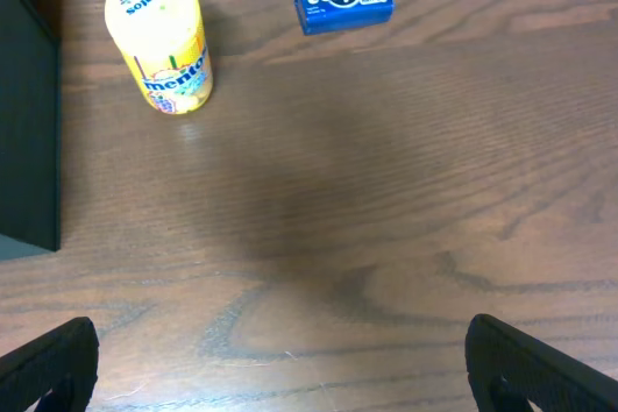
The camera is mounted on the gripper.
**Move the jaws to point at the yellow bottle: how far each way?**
70 mm to the left; 76 mm up

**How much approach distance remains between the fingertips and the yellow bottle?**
~169 mm

